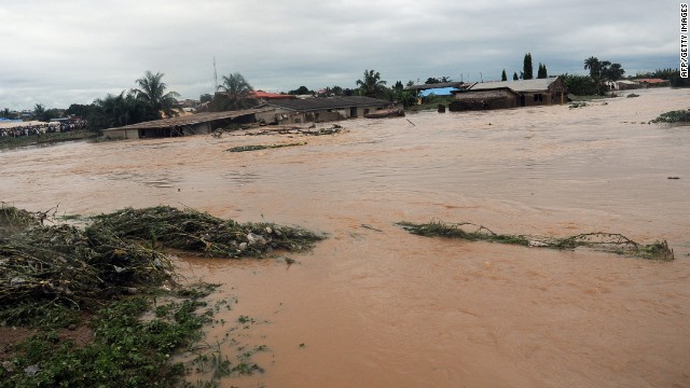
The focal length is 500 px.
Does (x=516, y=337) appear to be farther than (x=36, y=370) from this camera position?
Yes

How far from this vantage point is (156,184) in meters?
14.9

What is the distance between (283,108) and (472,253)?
1322 inches

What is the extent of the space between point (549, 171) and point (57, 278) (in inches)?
436

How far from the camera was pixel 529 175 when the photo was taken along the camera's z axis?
12352 mm

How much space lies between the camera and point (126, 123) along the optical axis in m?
42.5

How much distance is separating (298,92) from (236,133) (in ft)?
145

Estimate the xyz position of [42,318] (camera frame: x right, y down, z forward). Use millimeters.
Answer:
(-2889, 1189, 4789)

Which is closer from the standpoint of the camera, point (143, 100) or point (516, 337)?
point (516, 337)

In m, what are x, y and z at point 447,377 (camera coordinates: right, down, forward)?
(0.83, 1.49, 4.06)

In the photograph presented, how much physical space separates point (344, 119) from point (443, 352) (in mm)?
40073

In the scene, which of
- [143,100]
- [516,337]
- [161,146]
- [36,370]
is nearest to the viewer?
[36,370]

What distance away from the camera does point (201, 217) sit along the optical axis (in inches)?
310

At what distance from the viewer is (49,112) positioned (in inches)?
2623

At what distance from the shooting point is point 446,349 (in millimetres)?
4469

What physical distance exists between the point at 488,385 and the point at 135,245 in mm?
4882

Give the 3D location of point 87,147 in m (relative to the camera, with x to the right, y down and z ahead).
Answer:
(-16.65, -3.04, 32.47)

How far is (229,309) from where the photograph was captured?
5414 mm

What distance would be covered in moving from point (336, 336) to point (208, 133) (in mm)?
32849

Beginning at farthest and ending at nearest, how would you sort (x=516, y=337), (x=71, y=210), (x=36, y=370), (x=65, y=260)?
(x=71, y=210)
(x=65, y=260)
(x=516, y=337)
(x=36, y=370)

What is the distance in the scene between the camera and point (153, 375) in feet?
12.9

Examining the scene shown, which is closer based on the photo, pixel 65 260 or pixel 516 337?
pixel 516 337

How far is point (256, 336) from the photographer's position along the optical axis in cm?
479
